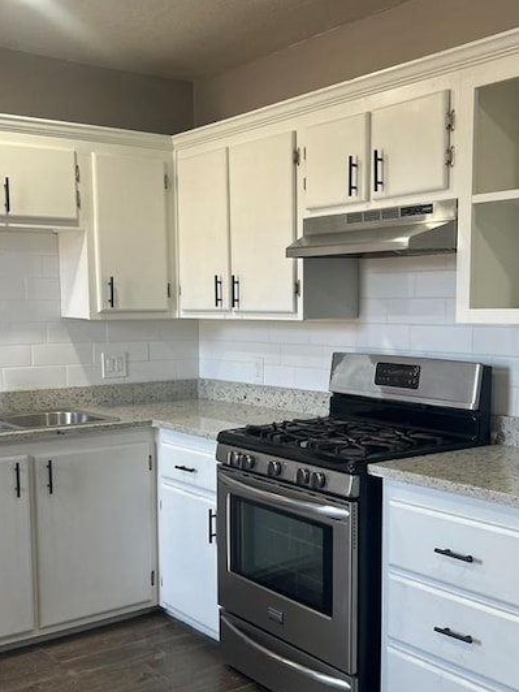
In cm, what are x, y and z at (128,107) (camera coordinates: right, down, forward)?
(-66, -119, 427)

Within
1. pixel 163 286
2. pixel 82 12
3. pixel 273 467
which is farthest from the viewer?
pixel 163 286

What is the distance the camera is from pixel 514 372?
2.88 metres

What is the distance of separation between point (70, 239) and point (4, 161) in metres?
0.51

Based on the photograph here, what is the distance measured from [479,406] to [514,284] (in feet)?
1.42

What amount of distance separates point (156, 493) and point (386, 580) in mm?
1412

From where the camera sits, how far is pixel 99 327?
417 cm

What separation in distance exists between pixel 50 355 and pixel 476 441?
2.13 m

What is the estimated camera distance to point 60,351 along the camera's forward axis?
405cm

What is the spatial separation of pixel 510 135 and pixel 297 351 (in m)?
1.48

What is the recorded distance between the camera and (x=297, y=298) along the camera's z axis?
338 centimetres

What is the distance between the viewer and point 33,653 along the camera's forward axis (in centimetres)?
333

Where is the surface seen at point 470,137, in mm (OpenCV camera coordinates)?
(661, -652, 2636)

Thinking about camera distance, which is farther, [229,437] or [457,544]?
[229,437]

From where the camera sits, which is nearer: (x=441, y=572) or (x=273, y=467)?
(x=441, y=572)

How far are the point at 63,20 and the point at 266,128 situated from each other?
93 cm

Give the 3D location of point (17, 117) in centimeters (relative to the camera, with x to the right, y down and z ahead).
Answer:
(-101, -95, 357)

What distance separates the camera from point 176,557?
3547 millimetres

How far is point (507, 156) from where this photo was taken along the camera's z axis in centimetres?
273

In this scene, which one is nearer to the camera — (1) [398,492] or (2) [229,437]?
(1) [398,492]

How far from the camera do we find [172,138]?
4020mm

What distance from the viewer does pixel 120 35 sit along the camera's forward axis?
3711 millimetres

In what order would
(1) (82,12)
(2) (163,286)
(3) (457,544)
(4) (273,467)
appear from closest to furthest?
(3) (457,544), (4) (273,467), (1) (82,12), (2) (163,286)
